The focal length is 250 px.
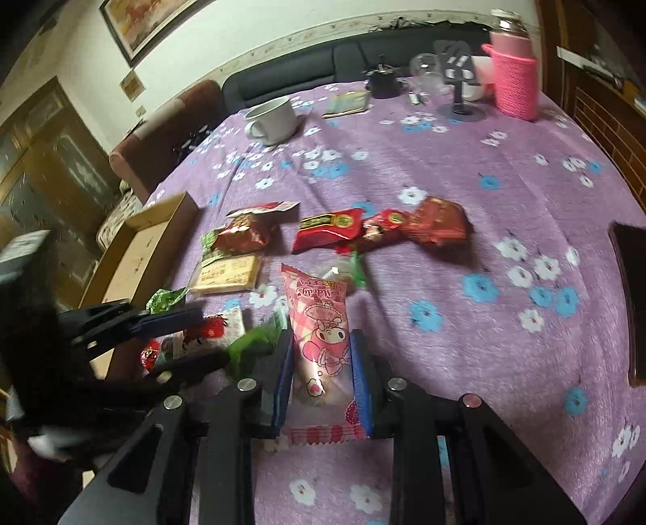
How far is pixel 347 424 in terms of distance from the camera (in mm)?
86

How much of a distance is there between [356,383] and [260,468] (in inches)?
4.53

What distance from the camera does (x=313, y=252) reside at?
0.709 feet

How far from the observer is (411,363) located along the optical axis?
14.0 cm

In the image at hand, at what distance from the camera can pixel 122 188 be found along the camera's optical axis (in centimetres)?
199.2

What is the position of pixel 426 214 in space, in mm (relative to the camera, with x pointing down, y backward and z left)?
(-40, -159, -72)

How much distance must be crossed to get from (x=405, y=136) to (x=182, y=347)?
345mm

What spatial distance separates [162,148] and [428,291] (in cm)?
161.1

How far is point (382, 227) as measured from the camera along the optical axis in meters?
0.185

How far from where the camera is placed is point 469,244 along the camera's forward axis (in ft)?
0.556

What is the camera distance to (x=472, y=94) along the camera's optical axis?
0.268 metres

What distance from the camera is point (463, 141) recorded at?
24.1 cm

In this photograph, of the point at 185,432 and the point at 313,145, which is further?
the point at 313,145

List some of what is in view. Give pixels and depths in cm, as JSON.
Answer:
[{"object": "pink cartoon-print packet", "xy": [318, 323], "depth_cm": 11.1}]

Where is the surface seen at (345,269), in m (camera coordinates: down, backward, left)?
(-0.001, -0.171, -0.016)

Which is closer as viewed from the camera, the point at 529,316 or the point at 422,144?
the point at 529,316

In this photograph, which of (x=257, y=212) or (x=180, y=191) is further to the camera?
(x=180, y=191)
